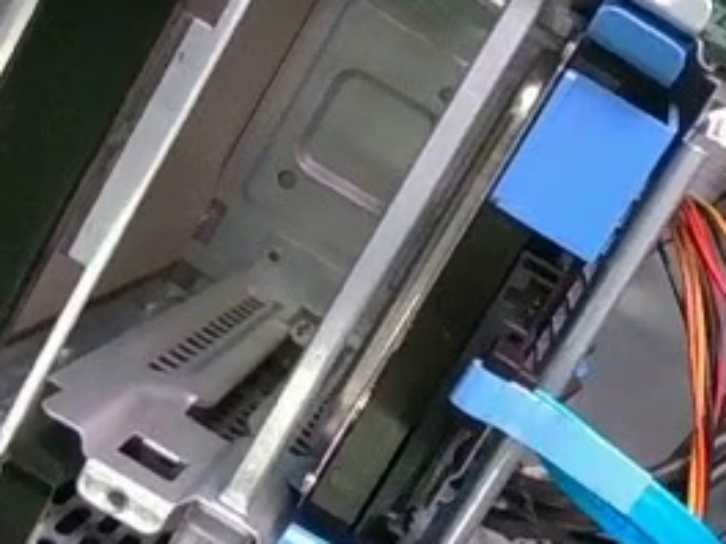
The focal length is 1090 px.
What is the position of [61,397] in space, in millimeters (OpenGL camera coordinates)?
(-55, -23, -209)

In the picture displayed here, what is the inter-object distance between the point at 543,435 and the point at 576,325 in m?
0.023

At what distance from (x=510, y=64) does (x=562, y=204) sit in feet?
0.085

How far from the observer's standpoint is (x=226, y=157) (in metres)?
0.329

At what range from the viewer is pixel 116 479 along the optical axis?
20.3 centimetres

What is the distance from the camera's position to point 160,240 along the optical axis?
1.026ft

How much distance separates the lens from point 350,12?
1.113 ft

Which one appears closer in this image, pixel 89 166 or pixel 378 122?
pixel 89 166

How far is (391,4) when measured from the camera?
1.106 feet

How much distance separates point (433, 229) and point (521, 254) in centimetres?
1.7

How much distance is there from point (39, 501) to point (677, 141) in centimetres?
12.7

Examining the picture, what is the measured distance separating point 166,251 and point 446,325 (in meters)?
0.151

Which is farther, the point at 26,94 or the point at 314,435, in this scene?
the point at 314,435

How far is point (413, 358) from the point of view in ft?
0.641

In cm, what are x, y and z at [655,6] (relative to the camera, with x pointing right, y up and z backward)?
(4.8, 4.3, -17.3)

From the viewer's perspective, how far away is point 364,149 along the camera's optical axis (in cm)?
34.6

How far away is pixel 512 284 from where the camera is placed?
0.190 meters

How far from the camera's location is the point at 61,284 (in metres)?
0.189

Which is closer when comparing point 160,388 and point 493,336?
point 493,336

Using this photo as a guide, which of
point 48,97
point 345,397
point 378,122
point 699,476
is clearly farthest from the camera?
point 378,122

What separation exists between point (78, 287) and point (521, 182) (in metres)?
0.076

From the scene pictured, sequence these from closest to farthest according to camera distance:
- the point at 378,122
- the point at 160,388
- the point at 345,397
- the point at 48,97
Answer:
the point at 48,97
the point at 345,397
the point at 160,388
the point at 378,122

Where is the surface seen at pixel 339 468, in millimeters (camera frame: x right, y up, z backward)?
(-4, -36, -201)
